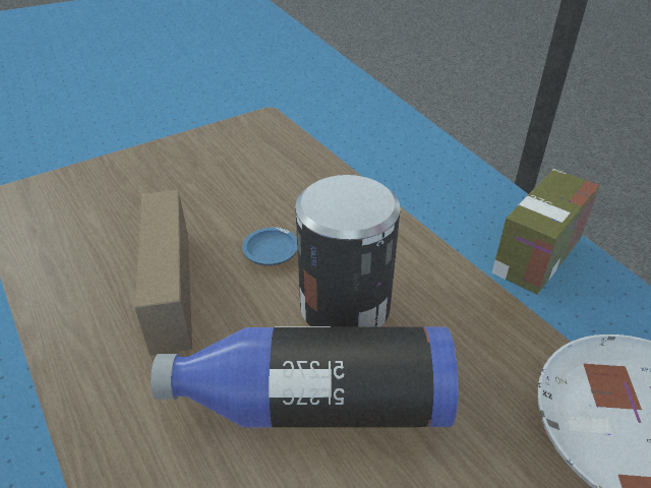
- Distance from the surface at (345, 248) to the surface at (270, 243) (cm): 16.5 centimetres
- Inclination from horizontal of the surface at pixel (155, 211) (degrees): 0°
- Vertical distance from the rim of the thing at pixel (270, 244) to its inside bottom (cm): 0.6 centimetres
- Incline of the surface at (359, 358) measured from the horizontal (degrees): 17°
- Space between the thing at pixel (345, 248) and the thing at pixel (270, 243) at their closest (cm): 3.5 centimetres
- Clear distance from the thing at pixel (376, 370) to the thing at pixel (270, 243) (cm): 10.8 centimetres
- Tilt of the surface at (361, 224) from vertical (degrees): 89°
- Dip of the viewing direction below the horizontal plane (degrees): 41°
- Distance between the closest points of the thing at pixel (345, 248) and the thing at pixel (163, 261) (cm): 8.8 centimetres
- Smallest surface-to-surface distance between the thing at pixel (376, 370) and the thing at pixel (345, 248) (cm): 2.2 centimetres
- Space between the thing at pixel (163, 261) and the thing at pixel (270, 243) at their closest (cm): 4.9 centimetres
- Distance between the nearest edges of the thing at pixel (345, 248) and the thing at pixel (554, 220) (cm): 10.0 centimetres
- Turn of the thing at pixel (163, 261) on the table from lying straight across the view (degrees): 78°
